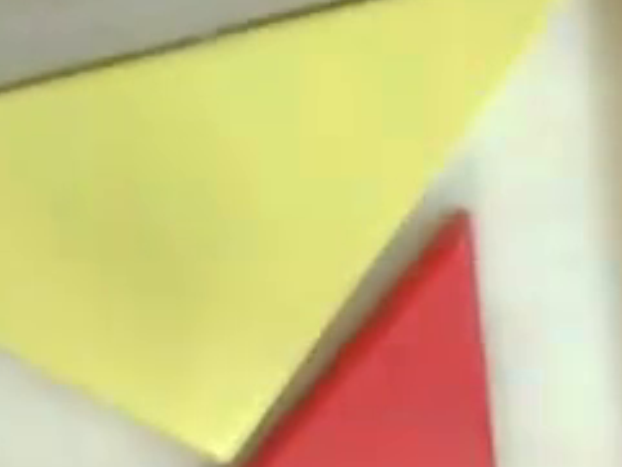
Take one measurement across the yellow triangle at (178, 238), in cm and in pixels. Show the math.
Physical size ≈ 4.8 cm
Edge pixels: (133, 57), (232, 455)
Size in the image = sqrt((232 - 133)^2 + (455 - 57)^2) = 410 px
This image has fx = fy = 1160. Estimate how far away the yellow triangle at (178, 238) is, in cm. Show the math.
Distance from the camera = focal length * physical size / size in the image = 1160 * 4.8 / 410 = 13.6 cm
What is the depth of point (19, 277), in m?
0.13
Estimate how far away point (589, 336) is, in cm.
14.0
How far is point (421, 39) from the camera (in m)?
0.11
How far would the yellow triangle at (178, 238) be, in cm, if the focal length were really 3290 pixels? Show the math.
Distance from the camera = focal length * physical size / size in the image = 3290 * 4.8 / 410 = 38.5 cm
